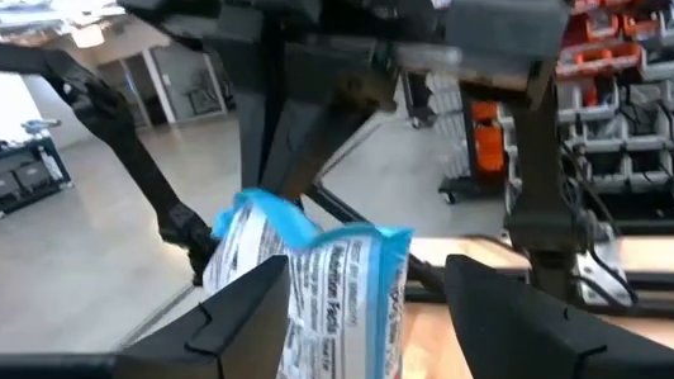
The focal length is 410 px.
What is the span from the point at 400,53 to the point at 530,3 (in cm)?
4.8

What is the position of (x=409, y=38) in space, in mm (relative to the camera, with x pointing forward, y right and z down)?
(151, 26, -55)

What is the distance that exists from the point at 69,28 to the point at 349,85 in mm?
5687

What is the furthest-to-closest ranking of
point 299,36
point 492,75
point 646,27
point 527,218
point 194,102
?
point 194,102, point 646,27, point 527,218, point 299,36, point 492,75

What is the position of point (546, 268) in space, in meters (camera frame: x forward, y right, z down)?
(0.521, 0.266, 0.100)

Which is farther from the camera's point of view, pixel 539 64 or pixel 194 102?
pixel 194 102

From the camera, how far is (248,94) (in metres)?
0.168

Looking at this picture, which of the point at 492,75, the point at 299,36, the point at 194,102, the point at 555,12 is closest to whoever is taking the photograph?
the point at 555,12

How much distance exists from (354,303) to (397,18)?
10.4 centimetres

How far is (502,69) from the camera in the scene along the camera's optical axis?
0.438ft

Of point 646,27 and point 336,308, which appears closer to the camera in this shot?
point 336,308

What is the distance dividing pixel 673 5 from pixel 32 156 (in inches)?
215.64

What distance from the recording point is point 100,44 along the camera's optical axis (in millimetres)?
4827

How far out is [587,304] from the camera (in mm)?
510

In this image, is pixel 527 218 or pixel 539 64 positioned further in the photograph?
pixel 527 218

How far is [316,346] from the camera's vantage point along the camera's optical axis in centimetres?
13.2

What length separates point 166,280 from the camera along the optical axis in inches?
105.08

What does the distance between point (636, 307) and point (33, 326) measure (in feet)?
10.200

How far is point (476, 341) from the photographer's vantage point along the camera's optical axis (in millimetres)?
88

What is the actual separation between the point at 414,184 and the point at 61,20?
4.370m

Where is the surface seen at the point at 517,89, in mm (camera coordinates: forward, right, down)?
(151, 66, -36)

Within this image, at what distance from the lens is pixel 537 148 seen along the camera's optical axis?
1.543 feet

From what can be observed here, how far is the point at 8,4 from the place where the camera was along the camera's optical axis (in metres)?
4.238
